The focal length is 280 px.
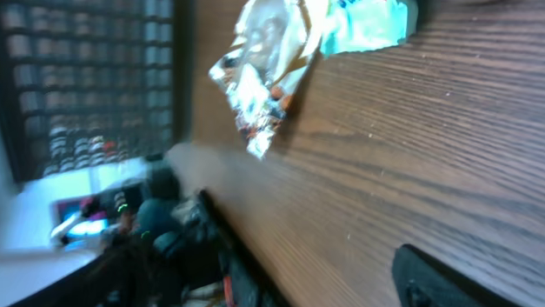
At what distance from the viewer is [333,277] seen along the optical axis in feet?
0.800

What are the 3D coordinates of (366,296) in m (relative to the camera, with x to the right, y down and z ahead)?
(0.072, 0.109, 0.214)

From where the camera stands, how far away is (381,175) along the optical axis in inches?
7.58

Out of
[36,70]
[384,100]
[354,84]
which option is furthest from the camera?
[36,70]

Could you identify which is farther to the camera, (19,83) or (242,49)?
(19,83)

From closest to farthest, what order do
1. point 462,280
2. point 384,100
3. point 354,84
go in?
point 462,280, point 384,100, point 354,84

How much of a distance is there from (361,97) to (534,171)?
4.12 inches

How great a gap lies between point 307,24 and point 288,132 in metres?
0.101

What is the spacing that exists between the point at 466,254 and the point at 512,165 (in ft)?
0.174

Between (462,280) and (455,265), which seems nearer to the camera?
(462,280)

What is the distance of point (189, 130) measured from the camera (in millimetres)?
565

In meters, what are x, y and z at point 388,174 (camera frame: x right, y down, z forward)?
(0.077, 0.014, 0.188)

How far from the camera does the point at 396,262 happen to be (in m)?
0.093

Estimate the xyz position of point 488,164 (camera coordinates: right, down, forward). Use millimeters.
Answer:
(107, 6, 139)

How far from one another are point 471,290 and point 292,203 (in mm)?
226

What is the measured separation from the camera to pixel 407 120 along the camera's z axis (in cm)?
17.3

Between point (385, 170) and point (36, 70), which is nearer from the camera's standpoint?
point (385, 170)

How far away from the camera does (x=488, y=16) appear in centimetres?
13.4

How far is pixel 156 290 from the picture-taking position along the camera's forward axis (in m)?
0.328

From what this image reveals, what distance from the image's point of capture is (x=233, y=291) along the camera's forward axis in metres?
0.373

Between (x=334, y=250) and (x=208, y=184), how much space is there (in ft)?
1.027

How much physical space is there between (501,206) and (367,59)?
0.117m

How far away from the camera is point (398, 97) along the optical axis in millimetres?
177
